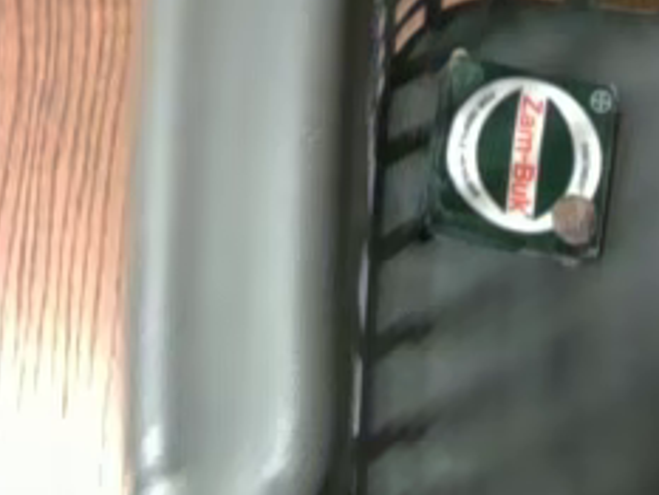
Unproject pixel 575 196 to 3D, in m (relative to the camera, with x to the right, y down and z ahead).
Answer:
(0.085, -0.017, 0.309)

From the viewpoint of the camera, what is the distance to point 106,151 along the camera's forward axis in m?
0.363

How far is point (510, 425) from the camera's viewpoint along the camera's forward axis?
30.0 centimetres

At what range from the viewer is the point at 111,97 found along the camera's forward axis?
36.6 cm

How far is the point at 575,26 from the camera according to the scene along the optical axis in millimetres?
321

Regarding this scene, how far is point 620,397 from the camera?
0.303 meters

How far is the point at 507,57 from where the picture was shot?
12.61 inches

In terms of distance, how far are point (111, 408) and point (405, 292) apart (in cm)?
12.1

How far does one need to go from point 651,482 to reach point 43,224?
0.238 meters

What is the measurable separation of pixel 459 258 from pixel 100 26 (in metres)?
0.167

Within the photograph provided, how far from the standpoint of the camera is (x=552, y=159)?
0.311 metres

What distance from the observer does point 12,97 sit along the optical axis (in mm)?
364

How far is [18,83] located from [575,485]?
25.0 cm

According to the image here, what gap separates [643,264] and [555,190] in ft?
0.135

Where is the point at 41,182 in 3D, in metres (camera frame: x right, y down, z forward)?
(-0.104, -0.023, 0.359)

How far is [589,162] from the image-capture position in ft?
1.020

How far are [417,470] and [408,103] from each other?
0.403 feet

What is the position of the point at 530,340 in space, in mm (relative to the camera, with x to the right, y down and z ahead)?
(69, 32, 306)
